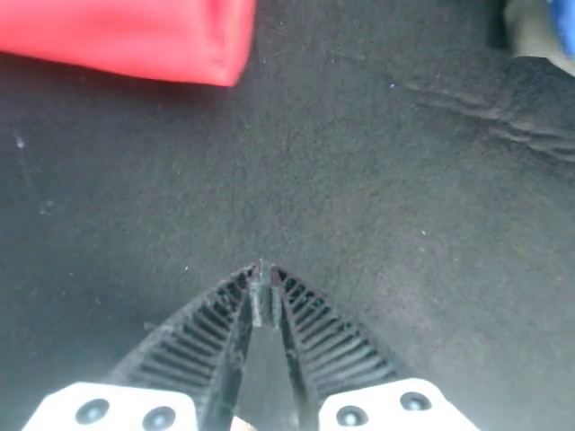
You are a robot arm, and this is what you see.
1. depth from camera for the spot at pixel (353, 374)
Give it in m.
0.086 meters
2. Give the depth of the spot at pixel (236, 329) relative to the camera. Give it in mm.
102 millimeters
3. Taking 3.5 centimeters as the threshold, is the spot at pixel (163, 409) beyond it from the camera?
yes
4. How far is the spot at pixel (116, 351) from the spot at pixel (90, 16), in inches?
6.6 inches
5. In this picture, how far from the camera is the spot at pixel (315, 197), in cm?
22.0 centimeters
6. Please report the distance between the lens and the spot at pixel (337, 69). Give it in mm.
216 millimeters
